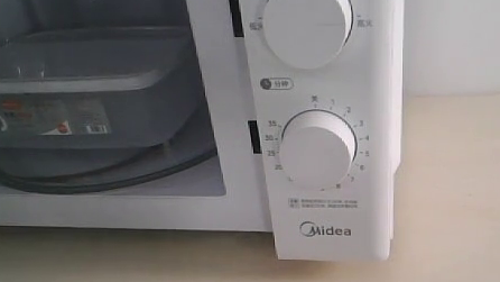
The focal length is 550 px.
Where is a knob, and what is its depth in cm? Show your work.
Pixel: (316, 151)
Opposite edges: (305, 188), (327, 112)
Size in the image = sqrt((327 - 305)^2 + (188 - 112)^2) = 79 px
Actual size ≈ 4.9 cm
Distance = focal length * actual size / size in the image = 550 * 4.9 / 79 = 34.1 cm
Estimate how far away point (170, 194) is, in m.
0.411
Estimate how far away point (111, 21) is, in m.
0.567
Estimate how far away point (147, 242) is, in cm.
45.8
